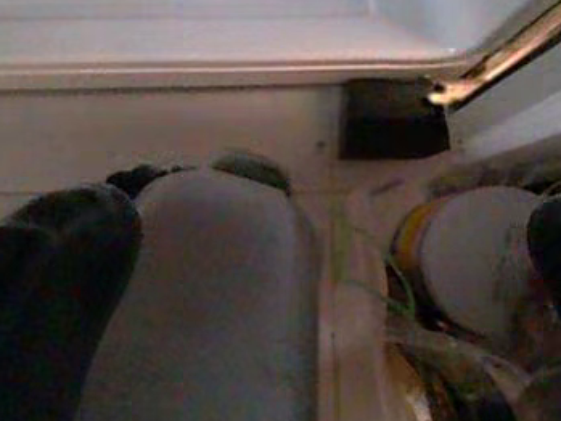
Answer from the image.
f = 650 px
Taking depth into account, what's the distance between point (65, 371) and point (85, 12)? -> Roughly 15.0 inches
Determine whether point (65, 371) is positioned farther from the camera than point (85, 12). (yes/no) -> No
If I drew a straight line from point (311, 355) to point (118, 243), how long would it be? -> Roughly 2.2 inches
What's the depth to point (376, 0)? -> Roughly 16.6 inches
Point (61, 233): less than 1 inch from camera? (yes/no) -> No
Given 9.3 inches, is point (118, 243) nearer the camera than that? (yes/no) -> Yes
